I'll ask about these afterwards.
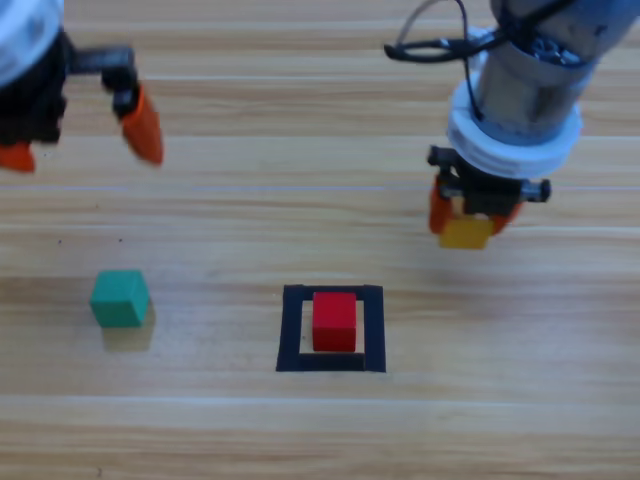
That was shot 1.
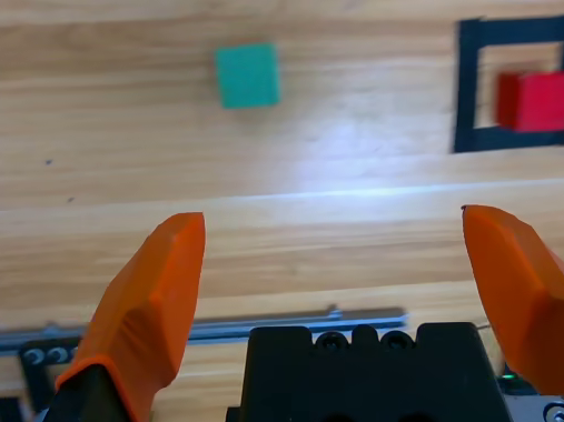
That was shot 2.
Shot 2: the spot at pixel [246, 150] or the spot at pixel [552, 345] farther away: the spot at pixel [246, 150]
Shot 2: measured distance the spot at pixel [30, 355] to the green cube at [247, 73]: 0.302 metres
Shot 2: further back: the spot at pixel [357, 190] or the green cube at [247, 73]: the spot at pixel [357, 190]
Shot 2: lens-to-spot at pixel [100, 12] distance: 0.321 metres
